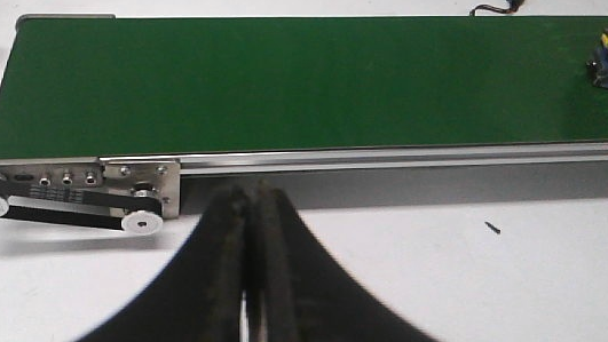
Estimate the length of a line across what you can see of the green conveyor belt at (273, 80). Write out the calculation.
True size ≈ 46.5 cm
Edge pixels: (0, 89), (585, 71)
Apparent size = √((585 − 0)² + (89 − 71)²) = 585 px
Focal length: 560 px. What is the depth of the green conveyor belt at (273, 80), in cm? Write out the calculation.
Distance from the camera = focal length × true size / apparent size = 560 × 46.5 / 585 = 44.5 cm
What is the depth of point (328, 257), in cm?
8.4
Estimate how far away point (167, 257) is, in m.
0.403
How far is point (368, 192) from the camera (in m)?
0.458
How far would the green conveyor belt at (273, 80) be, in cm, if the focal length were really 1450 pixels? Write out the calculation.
Distance from the camera = focal length × true size / apparent size = 1450 × 46.5 / 585 = 115.3 cm
